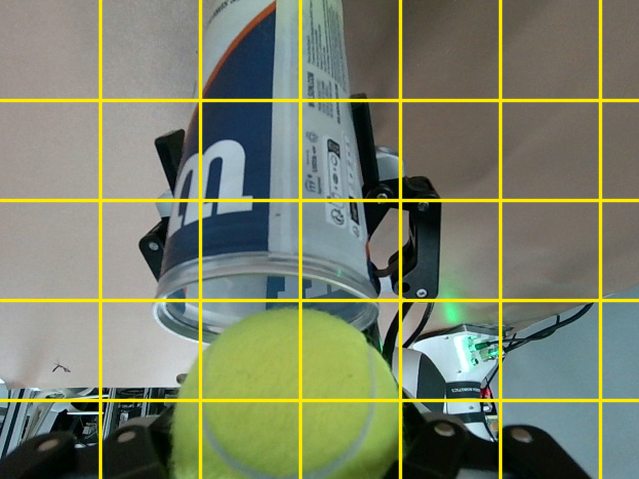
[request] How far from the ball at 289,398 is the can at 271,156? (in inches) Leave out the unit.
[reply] 3.1
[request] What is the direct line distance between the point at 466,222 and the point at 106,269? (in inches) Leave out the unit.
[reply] 18.7
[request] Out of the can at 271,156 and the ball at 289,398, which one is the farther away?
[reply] can
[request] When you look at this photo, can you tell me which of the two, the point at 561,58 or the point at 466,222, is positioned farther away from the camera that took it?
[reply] point at 466,222
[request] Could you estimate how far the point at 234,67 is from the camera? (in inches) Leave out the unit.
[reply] 6.4
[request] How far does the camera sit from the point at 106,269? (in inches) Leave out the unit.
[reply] 21.0
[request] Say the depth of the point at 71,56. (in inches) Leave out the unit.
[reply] 10.5
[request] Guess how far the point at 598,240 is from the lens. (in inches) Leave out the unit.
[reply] 21.7
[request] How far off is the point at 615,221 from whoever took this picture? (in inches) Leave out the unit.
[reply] 20.0
